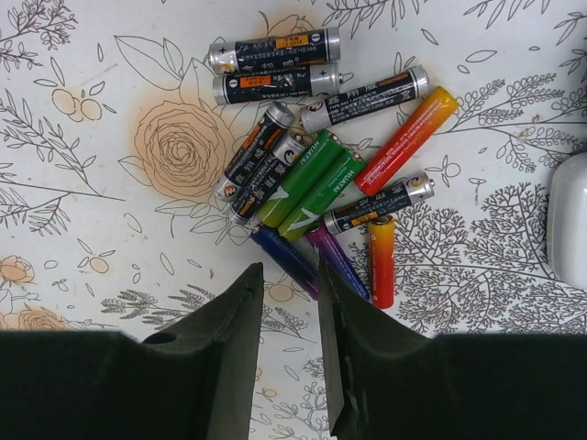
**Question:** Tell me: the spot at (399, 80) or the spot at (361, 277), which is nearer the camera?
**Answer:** Closer: the spot at (399, 80)

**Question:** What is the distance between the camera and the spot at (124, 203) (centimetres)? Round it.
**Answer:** It's 16 cm away.

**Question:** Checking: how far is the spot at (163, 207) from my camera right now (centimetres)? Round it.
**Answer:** That's 15 cm.

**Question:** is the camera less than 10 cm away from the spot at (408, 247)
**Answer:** No.

